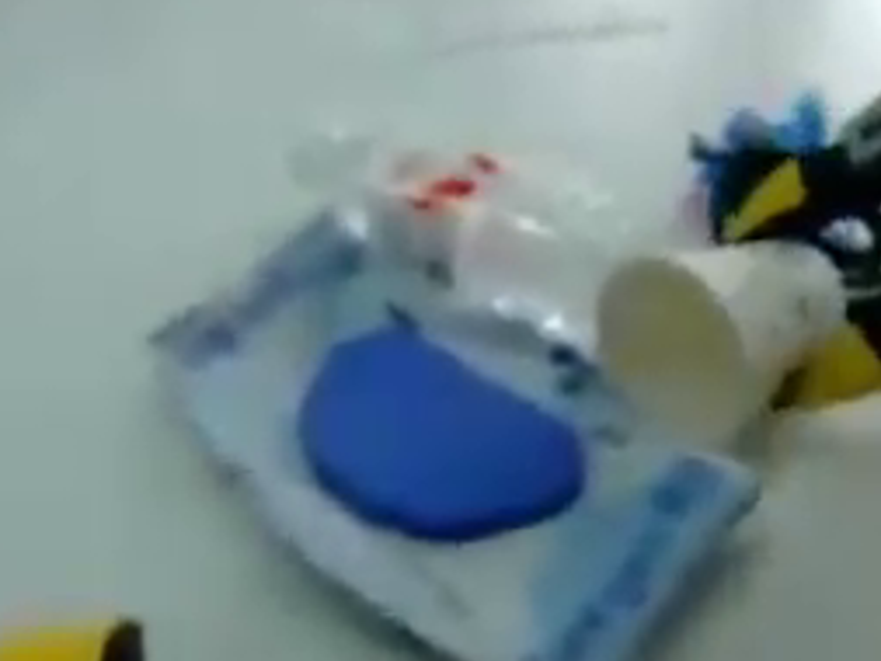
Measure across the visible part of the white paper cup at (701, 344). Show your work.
Real size ≈ 7.9 cm
Endpoints: (600, 344), (820, 344)
Size in the image = 820 - 600 = 220 px
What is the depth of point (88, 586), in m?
0.198
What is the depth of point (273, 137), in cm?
41.4
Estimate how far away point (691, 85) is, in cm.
51.6
